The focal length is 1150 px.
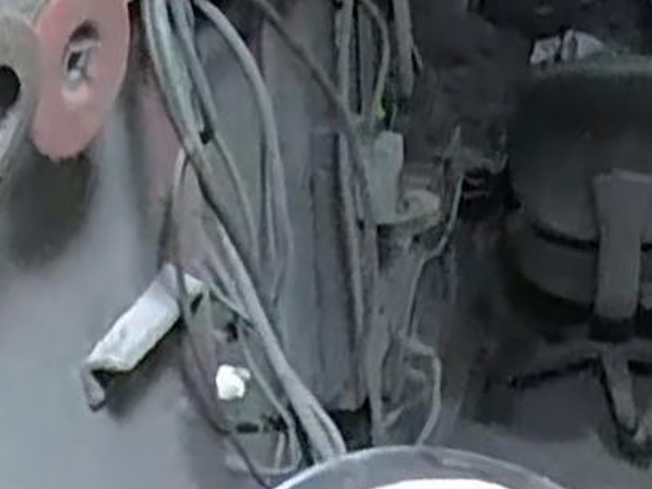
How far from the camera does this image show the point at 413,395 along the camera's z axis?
5.187 feet

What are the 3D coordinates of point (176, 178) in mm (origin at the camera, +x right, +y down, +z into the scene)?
(-97, -43, 756)

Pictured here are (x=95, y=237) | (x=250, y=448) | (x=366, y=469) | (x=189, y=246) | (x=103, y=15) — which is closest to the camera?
(x=366, y=469)

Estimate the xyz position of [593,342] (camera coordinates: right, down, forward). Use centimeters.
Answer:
(51.2, 18.8, 218.5)

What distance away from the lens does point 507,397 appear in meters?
2.209

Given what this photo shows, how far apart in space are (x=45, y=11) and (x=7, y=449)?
0.856 ft

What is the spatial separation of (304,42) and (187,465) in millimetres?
530

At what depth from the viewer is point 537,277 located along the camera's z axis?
2005 mm

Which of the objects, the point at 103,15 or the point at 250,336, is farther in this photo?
the point at 250,336

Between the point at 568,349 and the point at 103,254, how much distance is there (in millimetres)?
1592

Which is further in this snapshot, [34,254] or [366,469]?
[34,254]

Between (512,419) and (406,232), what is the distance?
2.860ft

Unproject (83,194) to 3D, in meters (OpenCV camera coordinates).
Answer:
(-0.138, -0.029, 0.669)

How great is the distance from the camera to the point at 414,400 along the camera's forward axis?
62.44 inches

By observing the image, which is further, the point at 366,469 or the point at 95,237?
the point at 95,237

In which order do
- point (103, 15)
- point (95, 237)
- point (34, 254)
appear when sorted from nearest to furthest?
1. point (103, 15)
2. point (34, 254)
3. point (95, 237)

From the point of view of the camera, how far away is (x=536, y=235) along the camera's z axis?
1.899 metres

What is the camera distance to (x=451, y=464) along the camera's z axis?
433 mm

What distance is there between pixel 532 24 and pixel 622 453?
2.571ft

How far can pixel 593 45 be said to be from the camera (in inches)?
72.23

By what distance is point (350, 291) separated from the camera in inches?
55.03

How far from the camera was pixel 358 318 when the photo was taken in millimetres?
1421

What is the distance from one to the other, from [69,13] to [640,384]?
184.8cm
